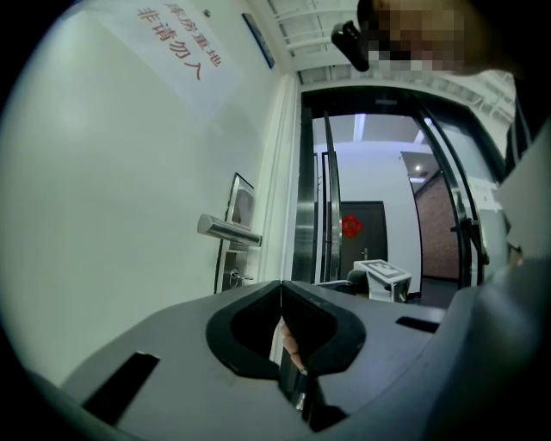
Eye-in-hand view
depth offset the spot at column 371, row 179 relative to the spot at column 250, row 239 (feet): 9.3
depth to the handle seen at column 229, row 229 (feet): 0.5
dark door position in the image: column 362, row 227
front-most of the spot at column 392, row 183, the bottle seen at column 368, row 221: No bottle in this image.
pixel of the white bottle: No white bottle in this image.
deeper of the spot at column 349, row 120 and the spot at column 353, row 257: spot at column 349, row 120
